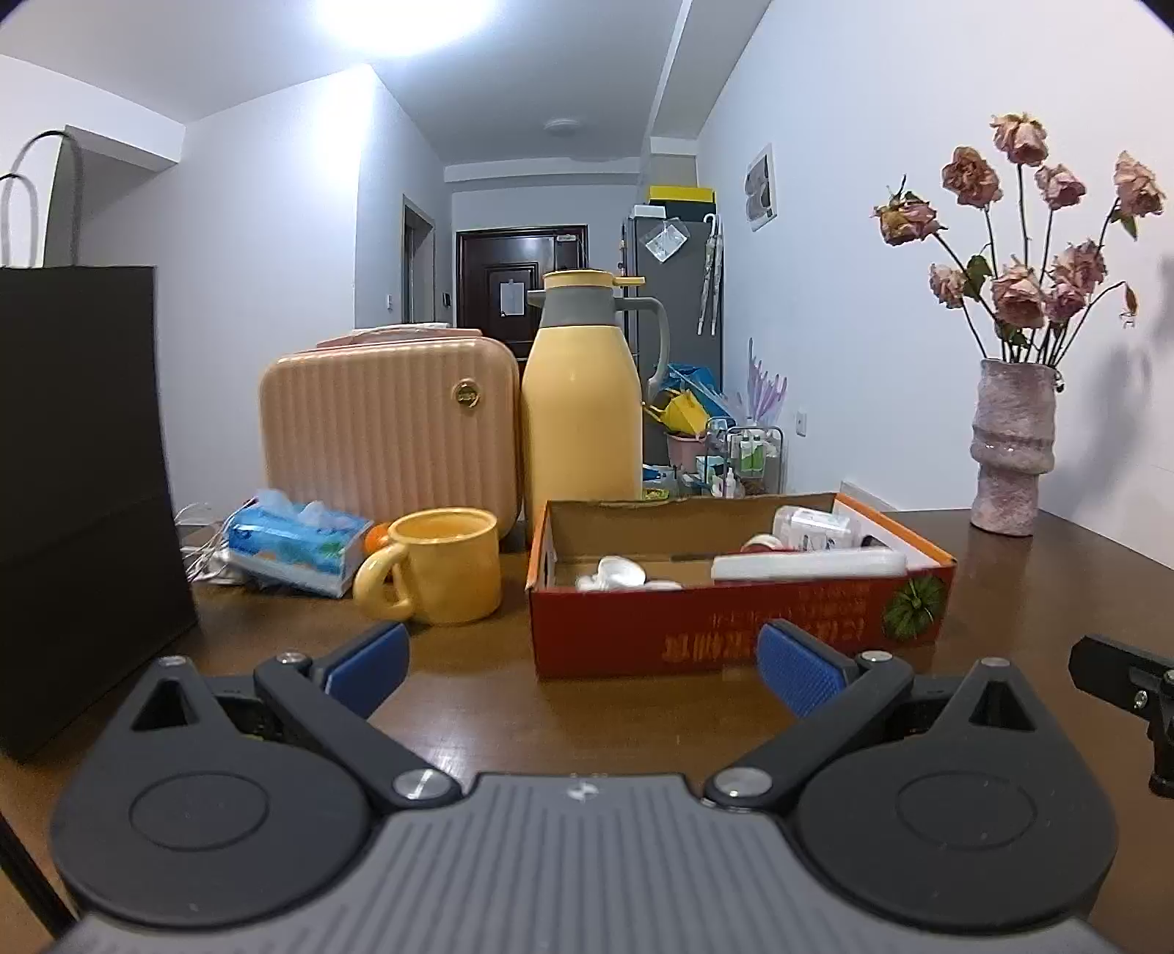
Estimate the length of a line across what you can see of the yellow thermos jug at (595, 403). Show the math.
Actual size ≈ 13.5 cm
Edges: (521, 398), (641, 407)
Size in pixels = √((641 − 521)² + (407 − 398)²) = 120 px
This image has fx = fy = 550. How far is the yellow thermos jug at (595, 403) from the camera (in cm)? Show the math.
Depth = focal length × actual size ÷ size in pixels = 550 × 13.5 ÷ 120 = 61.9 cm
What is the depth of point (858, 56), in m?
1.074
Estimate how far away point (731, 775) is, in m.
0.061
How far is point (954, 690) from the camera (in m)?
0.080
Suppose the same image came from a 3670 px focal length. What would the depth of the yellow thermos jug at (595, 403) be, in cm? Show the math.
Depth = focal length × actual size ÷ size in pixels = 3670 × 13.5 ÷ 120 = 412.9 cm
